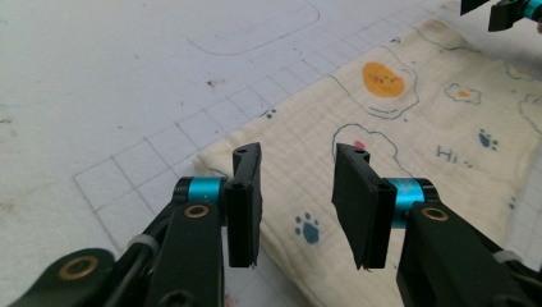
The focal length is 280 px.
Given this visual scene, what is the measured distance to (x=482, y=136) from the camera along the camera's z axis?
21.3cm

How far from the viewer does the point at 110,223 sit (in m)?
0.125

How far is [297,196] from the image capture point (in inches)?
5.96

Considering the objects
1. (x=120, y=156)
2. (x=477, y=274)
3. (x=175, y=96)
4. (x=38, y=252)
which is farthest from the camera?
(x=175, y=96)

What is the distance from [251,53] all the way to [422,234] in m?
0.198

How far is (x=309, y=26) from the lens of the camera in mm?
274

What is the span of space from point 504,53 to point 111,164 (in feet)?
1.341

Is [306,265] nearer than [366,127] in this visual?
Yes

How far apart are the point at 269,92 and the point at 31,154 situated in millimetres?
142

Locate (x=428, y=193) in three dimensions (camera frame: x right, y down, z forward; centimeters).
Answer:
(4.5, 1.2, 7.8)

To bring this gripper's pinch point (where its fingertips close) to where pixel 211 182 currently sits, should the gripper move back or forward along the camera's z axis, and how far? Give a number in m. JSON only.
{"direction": "back", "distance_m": 0.032}

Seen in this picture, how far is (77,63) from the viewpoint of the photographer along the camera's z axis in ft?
0.601

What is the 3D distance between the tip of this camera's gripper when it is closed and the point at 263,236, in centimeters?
4.2

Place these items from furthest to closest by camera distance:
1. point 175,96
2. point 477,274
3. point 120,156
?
point 175,96 > point 120,156 > point 477,274

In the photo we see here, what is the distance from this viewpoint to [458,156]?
0.637 feet

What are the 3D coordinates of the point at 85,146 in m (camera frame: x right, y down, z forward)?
(-0.099, -0.003, 0.147)

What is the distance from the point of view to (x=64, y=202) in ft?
0.417

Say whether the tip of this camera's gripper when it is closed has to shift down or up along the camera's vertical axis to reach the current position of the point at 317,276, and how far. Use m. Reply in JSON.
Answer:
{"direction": "down", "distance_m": 0.051}

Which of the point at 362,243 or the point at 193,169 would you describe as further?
the point at 193,169

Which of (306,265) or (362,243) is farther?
(306,265)

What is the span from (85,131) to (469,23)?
442mm

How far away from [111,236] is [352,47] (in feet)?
0.806

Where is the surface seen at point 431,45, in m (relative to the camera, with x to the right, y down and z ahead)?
(0.167, -0.111, 0.284)

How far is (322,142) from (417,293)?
0.394 ft

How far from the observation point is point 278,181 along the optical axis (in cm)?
15.5

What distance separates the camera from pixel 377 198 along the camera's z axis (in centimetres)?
7.1

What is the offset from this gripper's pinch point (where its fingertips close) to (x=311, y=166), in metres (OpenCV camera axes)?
(0.014, 0.002, 0.053)
